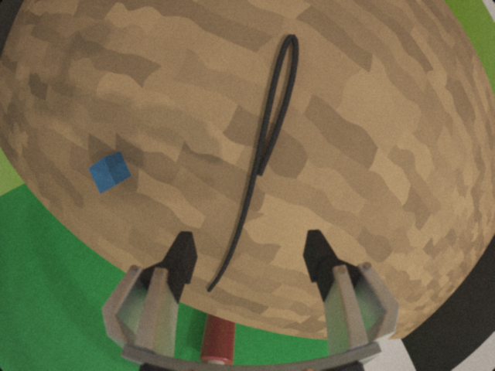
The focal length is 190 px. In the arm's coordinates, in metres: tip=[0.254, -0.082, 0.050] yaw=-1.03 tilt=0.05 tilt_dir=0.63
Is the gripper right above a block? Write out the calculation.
Block: pixel (109, 171)
Going straight down, the gripper lands at: (249, 194)
Offset right in the image ≈ -0.141 m
Offset up in the image ≈ 0.036 m
Image right, in the arm's axes = (cos(yaw), sin(yaw)) = (cos(-1.03), sin(-1.03)) = (0.515, -0.857)
Image up, in the arm's axes = (-sin(yaw), cos(yaw)) = (0.857, 0.515)
Move = offset right × image right + offset up × image up = -0.141 × (0.515, -0.857) + 0.036 × (0.857, 0.515) = (-0.042, 0.139) m
Goal = tip + move = (0.254, -0.082) + (-0.042, 0.139) = (0.212, 0.057) m
Distance to move = √((-0.042)² + 0.139²) = 0.145 m
Lined up (within 0.02 m)? 0.145 ≥ 0.02, so no
